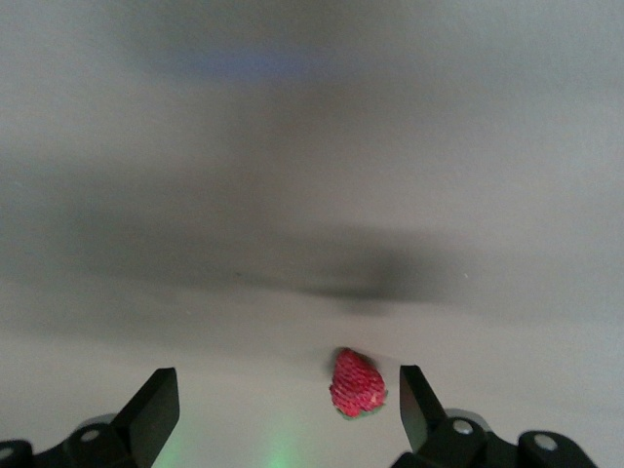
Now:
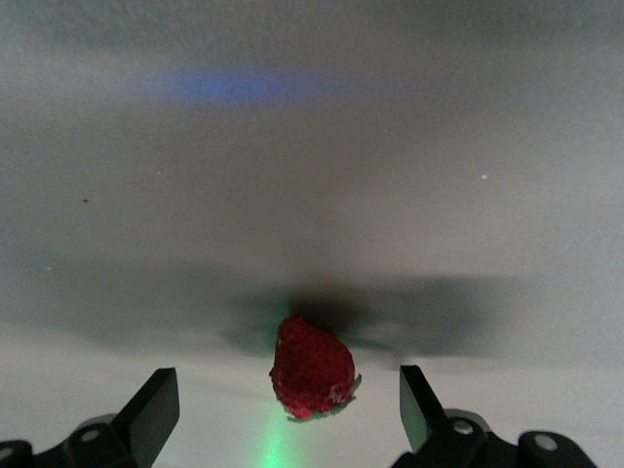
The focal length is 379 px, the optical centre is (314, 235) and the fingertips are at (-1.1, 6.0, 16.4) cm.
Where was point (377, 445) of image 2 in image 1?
[385, 440]
